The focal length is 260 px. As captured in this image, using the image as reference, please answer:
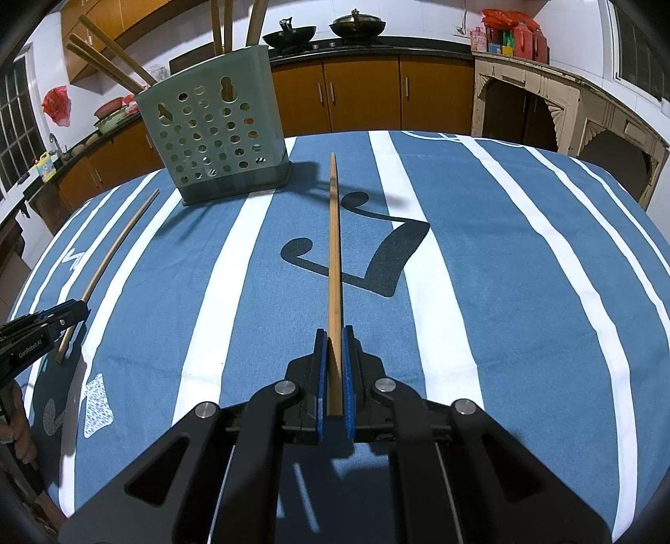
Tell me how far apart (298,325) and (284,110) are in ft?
4.496

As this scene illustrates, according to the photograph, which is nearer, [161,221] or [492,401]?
[492,401]

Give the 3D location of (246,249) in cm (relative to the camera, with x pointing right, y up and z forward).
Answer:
(-6.7, 1.7, 18.7)

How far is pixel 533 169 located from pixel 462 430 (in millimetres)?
351

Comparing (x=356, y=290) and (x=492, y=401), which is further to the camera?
(x=356, y=290)

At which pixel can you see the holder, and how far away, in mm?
(218, 138), 200 mm

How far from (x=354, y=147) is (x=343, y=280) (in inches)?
8.33

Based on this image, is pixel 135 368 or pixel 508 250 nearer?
pixel 135 368

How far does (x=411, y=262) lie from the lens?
162 millimetres

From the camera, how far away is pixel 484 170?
0.241 metres

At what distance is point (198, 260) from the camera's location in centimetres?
18.6

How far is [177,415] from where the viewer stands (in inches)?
4.17

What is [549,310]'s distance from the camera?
0.400 feet

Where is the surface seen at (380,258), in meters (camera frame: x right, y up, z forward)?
(0.030, 0.009, 0.167)

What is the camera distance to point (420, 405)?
65 mm

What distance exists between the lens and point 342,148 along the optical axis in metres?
0.295

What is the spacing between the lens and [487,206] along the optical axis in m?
0.197

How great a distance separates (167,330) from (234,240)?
8.9cm
